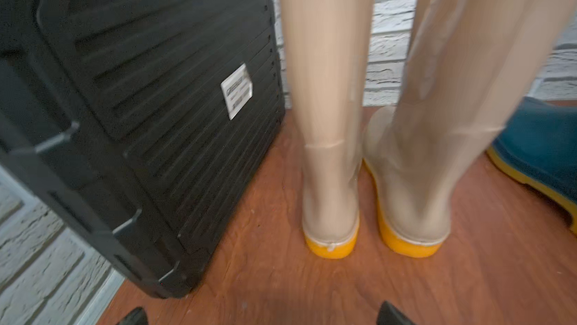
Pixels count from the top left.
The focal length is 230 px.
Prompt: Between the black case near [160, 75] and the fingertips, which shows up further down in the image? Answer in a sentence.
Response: In the image, the fingertips appear further down.

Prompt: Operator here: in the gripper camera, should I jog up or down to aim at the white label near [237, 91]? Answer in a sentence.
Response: In the wrist camera frame, the gripper points at the white label near [237, 91] by going up.

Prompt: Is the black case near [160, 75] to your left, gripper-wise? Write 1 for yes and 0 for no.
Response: 1

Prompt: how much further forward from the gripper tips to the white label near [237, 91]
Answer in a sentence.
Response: To be level with the white label near [237, 91], the gripper must still advance 233 millimeters.

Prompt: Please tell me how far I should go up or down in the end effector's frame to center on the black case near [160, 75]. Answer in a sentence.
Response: In gripper coordinates, the vertical correction needed to align with the black case near [160, 75] is 75 millimeters up.

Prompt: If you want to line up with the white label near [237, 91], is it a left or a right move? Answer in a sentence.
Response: To center on the white label near [237, 91], the arm must translate left.

